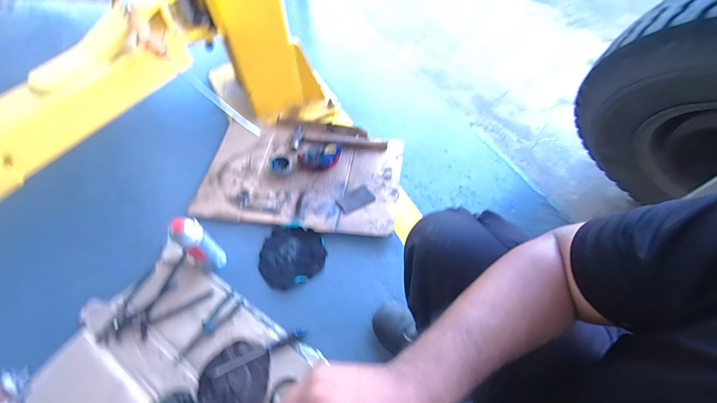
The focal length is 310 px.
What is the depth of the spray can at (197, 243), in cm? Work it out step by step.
Edge pixels: (172, 220), (224, 266)
Actual size across the view ≈ 17.8 cm
Size in pixels = √((224 − 172)² + (266 − 220)²) = 69 px
Distance = focal length × actual size ÷ size in pixels = 310 × 17.8 ÷ 69 = 80.0 cm
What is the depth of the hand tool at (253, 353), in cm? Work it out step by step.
Edge pixels: (210, 376), (306, 331)
Actual size across the view ≈ 25.5 cm
Size in pixels = √((306 − 210)² + (376 − 331)²) = 106 px
Distance = focal length × actual size ÷ size in pixels = 310 × 25.5 ÷ 106 = 74.6 cm
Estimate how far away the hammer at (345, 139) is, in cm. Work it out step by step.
Edge pixels: (291, 142), (387, 142)
Actual size across the view ≈ 33.2 cm
Size in pixels = 387 − 291 = 96 px
Distance = focal length × actual size ÷ size in pixels = 310 × 33.2 ÷ 96 = 107.2 cm
